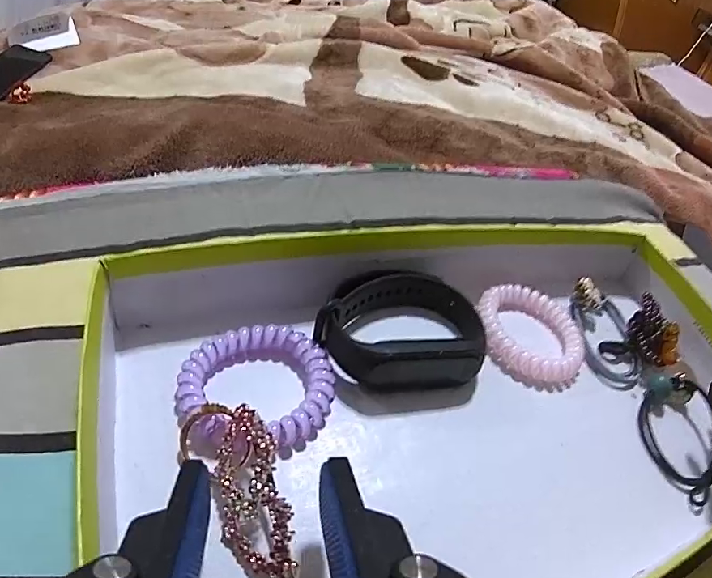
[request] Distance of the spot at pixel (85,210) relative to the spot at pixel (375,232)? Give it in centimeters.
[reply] 15.3 cm
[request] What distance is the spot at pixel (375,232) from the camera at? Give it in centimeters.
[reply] 19.7 cm
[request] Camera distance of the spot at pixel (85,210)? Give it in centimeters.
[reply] 23.2 cm
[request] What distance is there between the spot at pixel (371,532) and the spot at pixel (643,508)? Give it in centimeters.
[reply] 13.1 cm
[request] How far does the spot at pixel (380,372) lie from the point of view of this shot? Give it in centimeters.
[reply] 16.7 cm
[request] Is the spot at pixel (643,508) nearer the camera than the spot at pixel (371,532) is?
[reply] no
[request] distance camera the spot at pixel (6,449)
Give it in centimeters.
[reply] 12.7 cm
